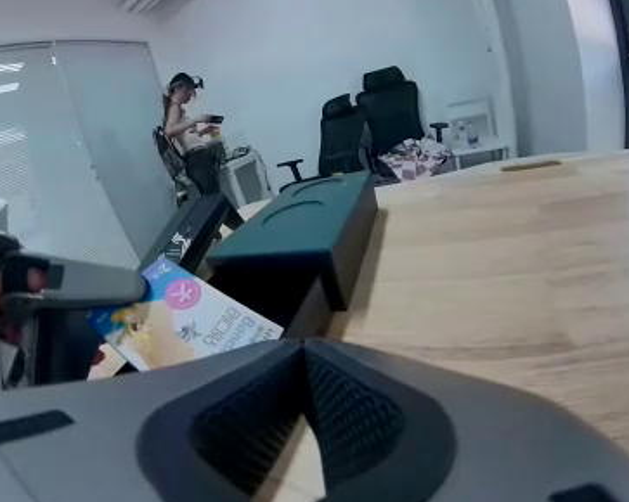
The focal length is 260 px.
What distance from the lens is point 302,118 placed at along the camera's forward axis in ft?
7.47

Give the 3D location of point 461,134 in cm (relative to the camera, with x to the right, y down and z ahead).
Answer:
(106.6, -80.8, 161.3)

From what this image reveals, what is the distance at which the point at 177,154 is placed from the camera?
1.82 m

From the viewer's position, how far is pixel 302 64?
2.01 metres

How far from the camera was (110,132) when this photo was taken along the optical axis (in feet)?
6.31

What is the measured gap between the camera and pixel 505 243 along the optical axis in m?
0.25

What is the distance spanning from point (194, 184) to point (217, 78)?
1250mm

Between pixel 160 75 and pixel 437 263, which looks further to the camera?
pixel 160 75

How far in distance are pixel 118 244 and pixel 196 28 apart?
7.932 ft

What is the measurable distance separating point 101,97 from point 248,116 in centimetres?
150.6

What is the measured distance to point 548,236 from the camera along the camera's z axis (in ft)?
0.75

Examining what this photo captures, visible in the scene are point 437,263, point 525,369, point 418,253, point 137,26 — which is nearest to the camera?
point 525,369

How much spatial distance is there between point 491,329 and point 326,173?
2117 mm

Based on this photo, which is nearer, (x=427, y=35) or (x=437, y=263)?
(x=437, y=263)

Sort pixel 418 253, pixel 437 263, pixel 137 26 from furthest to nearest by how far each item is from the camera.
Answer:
pixel 137 26 > pixel 418 253 > pixel 437 263

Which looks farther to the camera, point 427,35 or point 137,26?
point 137,26

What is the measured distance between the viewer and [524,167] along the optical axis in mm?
390

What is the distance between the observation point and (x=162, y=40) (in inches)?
87.43

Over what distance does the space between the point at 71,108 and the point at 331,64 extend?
2373mm

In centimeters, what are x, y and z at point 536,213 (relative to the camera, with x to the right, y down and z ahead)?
(27.3, -3.7, 26.6)

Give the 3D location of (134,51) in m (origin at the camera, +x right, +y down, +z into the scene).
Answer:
(-1.994, -2.133, 1.994)

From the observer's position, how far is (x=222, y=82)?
7.582 feet

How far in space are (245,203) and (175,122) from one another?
3.172ft
